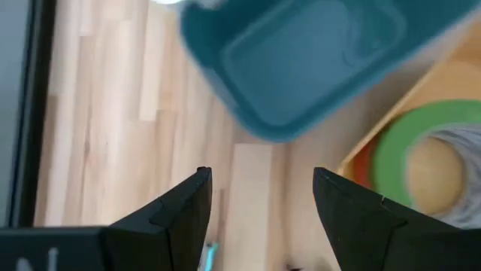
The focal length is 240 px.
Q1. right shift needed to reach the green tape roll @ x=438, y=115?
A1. yes

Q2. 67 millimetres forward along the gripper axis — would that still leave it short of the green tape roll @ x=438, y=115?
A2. yes

